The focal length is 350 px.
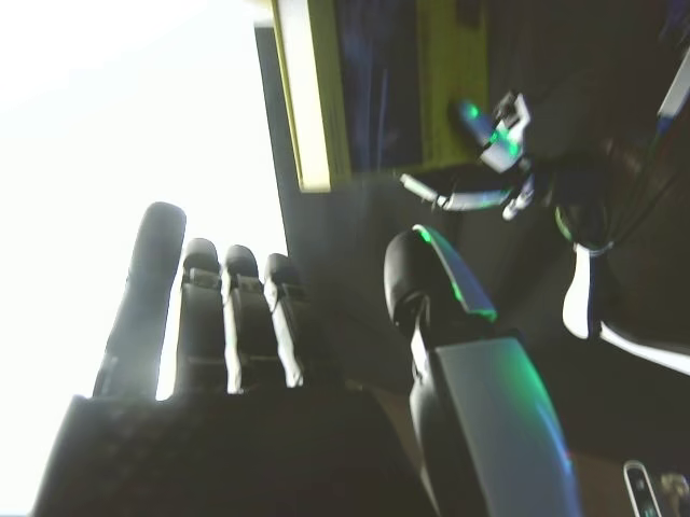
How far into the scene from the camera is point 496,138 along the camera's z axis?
1.098ft

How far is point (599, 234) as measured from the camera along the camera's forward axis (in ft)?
1.33

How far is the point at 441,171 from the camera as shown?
0.34 m

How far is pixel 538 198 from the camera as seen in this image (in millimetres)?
357

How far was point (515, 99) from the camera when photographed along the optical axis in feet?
1.24

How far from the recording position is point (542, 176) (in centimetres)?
34.9

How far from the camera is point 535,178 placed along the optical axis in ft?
1.14
